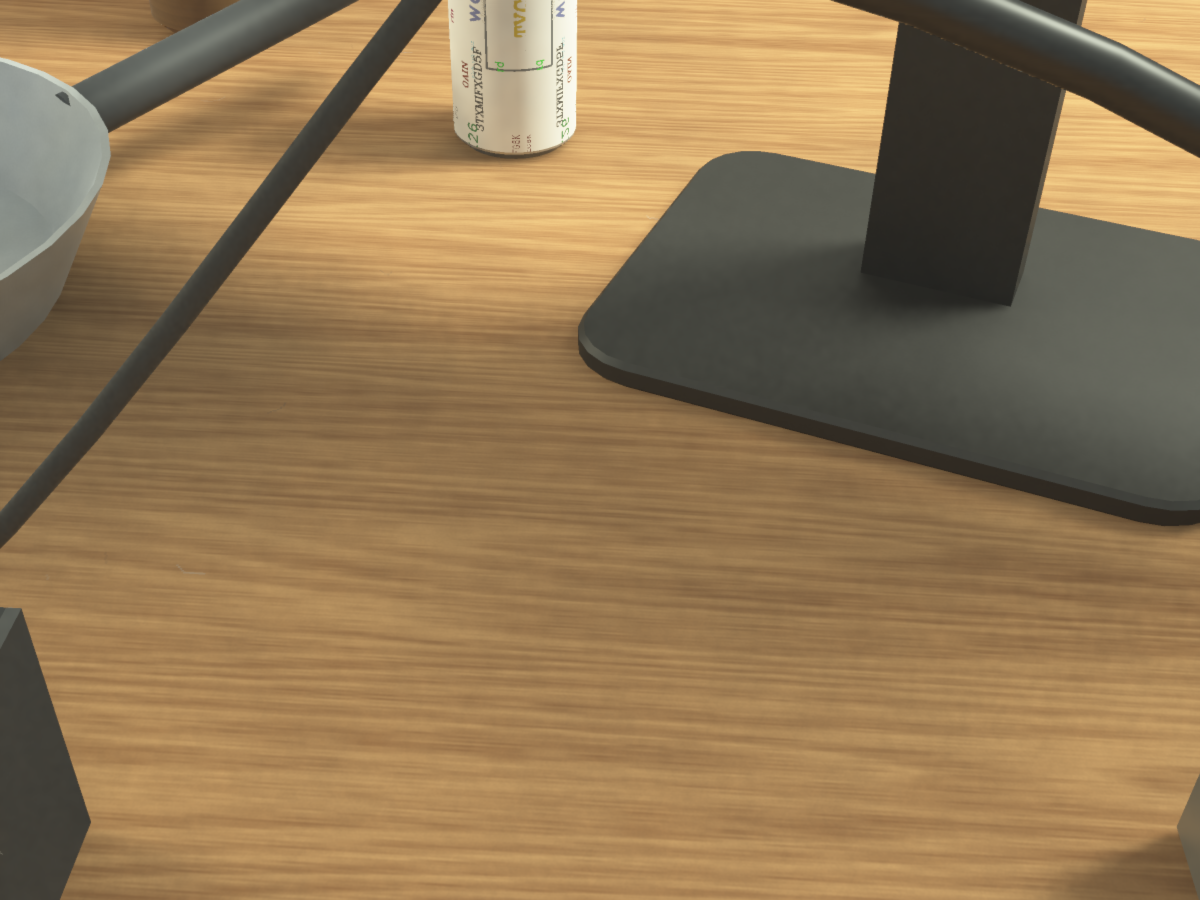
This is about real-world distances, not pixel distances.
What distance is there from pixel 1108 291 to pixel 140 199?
1.237 feet

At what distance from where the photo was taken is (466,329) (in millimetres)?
514

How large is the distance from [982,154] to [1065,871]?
0.809ft

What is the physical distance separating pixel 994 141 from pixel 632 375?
144 millimetres

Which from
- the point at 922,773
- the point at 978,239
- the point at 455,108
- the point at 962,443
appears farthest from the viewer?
the point at 455,108

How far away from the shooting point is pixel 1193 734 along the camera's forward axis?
0.374 metres

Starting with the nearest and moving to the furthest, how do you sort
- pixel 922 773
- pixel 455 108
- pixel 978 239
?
pixel 922 773
pixel 978 239
pixel 455 108

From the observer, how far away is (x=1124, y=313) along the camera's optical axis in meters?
0.512

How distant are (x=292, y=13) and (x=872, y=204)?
25.7cm

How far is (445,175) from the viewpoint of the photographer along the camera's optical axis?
1.979 feet

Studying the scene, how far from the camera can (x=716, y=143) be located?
0.631 m

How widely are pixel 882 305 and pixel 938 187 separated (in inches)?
1.77

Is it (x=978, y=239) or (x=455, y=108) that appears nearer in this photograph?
(x=978, y=239)

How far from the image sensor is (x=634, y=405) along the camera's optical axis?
1.577 feet

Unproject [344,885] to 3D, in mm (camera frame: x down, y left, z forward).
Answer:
(101, 59, 334)

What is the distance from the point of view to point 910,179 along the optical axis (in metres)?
0.501

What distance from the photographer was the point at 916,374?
48.0cm

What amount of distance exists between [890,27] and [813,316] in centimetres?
29.3

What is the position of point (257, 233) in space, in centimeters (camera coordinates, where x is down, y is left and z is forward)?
(-3.0, 4.7, 19.9)

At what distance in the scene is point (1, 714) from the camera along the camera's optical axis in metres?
0.293

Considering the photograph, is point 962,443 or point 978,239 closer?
point 962,443

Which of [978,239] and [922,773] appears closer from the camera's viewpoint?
[922,773]

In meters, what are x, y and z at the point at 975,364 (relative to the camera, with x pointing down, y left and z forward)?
(-0.029, -0.126, 0.486)
